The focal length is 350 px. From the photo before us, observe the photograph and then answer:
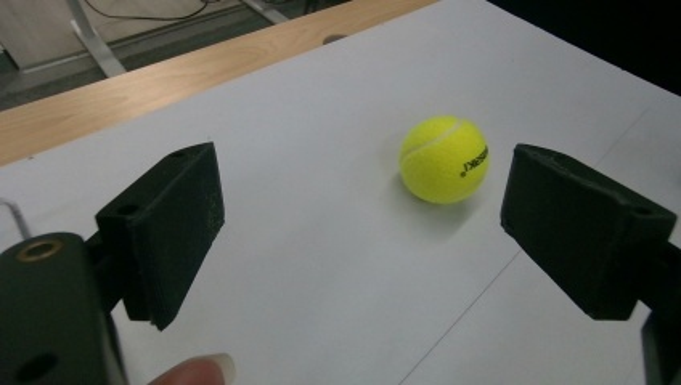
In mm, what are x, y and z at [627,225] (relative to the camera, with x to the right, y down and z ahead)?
(54, 6, 65)

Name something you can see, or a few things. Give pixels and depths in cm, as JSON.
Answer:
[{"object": "tennis ball", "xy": [444, 159], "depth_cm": 24.0}]

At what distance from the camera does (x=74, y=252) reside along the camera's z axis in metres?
0.062

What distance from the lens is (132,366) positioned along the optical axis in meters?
0.187

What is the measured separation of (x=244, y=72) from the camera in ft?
1.317

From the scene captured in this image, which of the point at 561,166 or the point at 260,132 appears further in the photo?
the point at 260,132

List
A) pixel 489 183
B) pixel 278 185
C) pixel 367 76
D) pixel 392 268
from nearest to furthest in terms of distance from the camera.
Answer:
pixel 392 268 → pixel 278 185 → pixel 489 183 → pixel 367 76

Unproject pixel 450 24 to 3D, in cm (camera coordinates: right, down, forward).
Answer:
(15.2, -23.1, 47.8)

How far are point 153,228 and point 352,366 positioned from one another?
167mm

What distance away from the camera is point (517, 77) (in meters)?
0.413

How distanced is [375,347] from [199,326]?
104 millimetres

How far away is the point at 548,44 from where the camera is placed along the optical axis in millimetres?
476

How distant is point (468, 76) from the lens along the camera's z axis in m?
0.402

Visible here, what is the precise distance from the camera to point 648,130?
378 mm

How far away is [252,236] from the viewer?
245mm

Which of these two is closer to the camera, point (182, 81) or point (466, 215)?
point (466, 215)

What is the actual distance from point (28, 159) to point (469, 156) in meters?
0.336
